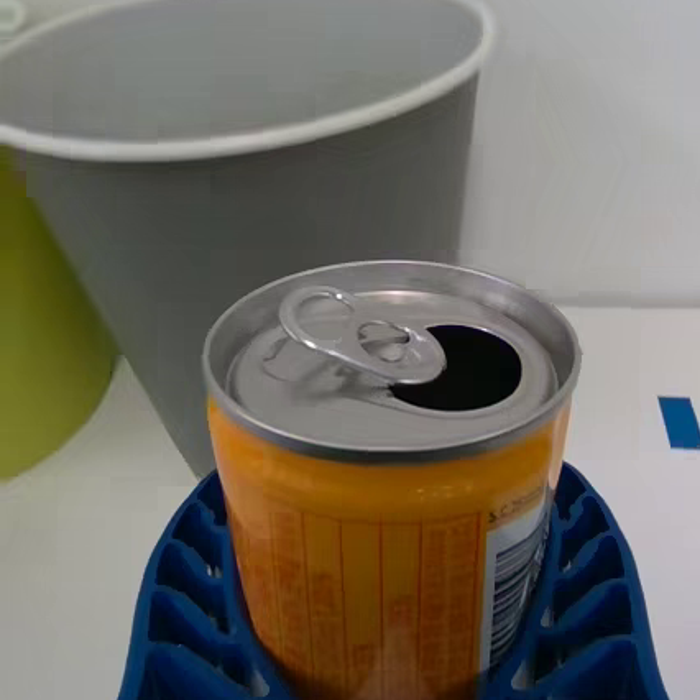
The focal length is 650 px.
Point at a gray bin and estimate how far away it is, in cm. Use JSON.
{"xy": [247, 202], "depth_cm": 19.9}
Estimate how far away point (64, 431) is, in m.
0.392
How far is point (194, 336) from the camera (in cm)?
24.3
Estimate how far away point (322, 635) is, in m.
0.088
